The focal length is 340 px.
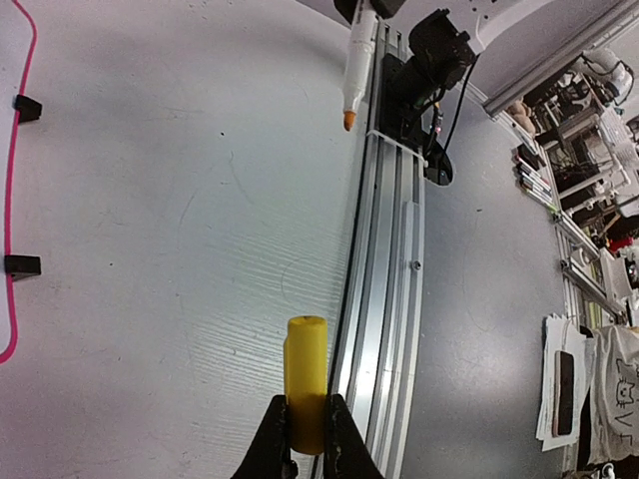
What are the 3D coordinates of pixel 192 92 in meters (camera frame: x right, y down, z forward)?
(-0.131, -0.156, 0.339)

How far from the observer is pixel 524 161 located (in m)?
0.654

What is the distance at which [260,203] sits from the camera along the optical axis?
12.95 inches

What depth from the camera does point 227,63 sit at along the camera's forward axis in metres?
0.378

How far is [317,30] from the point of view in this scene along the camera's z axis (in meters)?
0.491

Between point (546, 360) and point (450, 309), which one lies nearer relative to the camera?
point (450, 309)

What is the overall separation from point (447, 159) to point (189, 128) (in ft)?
1.240

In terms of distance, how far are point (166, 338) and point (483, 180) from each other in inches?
20.83

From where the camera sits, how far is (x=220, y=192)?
0.313 m

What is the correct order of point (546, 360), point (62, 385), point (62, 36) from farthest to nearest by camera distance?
point (546, 360)
point (62, 36)
point (62, 385)

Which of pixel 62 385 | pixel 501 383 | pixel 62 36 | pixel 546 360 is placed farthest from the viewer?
pixel 546 360

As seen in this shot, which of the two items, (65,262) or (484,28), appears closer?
(65,262)

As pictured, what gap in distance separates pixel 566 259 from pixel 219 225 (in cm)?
70.7

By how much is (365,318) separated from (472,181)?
0.326 metres

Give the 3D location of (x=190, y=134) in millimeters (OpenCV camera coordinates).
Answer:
(-122, -100, 320)

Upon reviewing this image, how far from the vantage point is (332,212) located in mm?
366

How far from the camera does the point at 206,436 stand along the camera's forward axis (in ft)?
0.749

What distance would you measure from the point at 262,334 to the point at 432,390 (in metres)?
0.199

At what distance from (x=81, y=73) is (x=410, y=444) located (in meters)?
0.525

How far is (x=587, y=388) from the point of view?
47.3cm

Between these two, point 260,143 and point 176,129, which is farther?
point 260,143

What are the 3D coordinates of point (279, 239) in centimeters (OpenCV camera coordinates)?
(-3.1, 0.6, 32.3)

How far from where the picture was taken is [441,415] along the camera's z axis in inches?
12.62
